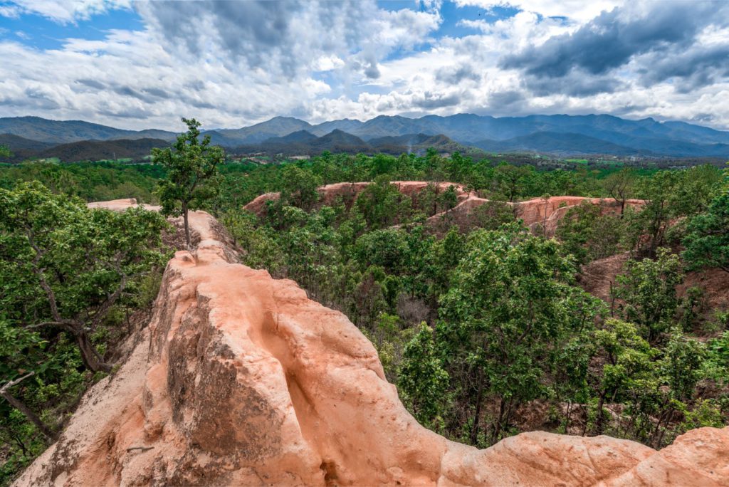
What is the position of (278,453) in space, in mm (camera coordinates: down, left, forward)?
(3993, 1628, 6211)

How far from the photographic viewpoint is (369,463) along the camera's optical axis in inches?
271

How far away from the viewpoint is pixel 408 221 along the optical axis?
166 ft

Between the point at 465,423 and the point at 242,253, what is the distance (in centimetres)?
2630

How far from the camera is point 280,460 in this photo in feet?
20.4

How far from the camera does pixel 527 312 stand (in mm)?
12086

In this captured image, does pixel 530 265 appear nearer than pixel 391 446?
No

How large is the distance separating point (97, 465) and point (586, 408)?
20626 mm

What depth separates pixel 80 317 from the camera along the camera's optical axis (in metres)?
17.9

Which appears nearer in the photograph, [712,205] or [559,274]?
[559,274]

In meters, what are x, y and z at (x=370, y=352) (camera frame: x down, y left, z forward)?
(2.83, -0.16, 8.52)

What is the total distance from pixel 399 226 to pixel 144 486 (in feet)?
150

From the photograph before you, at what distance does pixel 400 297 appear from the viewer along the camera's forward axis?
2903 cm

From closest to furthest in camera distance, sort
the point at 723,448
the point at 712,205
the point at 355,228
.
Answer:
the point at 723,448 → the point at 712,205 → the point at 355,228

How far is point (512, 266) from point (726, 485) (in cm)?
757

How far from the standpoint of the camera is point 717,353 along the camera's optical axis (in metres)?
11.3

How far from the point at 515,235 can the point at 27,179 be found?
74.3m

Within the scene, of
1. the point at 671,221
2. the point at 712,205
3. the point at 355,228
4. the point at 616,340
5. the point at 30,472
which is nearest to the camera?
the point at 30,472

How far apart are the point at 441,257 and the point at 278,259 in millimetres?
13400

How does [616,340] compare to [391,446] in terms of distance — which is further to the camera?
[616,340]

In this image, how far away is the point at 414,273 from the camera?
30375mm

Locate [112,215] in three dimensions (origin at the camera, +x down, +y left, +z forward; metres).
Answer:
(-1.29, 11.58, 15.05)

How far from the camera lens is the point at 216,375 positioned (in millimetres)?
6609
